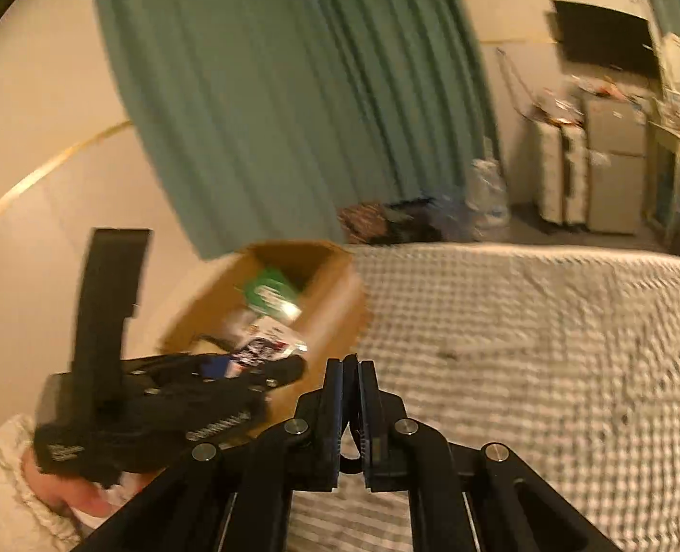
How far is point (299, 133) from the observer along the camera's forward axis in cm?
138.3

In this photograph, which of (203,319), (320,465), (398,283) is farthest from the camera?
(398,283)

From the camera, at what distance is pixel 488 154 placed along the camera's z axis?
1.72m

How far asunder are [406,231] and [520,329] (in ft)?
4.91

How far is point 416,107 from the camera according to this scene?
1786 millimetres

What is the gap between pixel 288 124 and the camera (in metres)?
1.32

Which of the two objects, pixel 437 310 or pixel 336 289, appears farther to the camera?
pixel 437 310

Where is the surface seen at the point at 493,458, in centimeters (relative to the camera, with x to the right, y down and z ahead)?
(4.1, 4.8, 6.0)

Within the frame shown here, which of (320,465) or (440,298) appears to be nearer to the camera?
(320,465)

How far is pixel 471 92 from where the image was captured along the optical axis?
1.53 metres

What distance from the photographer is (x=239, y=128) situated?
3.517 feet

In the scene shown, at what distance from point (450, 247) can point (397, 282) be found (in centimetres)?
13.1

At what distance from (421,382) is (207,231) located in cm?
94.7

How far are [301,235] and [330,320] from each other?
1.09 metres

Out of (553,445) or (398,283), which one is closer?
(553,445)

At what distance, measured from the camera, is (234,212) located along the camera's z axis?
43.60 inches

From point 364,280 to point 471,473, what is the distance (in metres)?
0.51

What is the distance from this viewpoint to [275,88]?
1.22 meters

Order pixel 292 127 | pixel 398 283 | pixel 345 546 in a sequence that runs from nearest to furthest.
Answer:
pixel 345 546, pixel 398 283, pixel 292 127

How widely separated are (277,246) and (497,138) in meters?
1.81

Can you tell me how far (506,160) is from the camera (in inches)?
65.48

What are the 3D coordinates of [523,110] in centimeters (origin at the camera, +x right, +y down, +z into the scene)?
(114.2, -106.6, 139.4)

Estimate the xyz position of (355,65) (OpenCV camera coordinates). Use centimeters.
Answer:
(9.9, -151.6, 173.9)
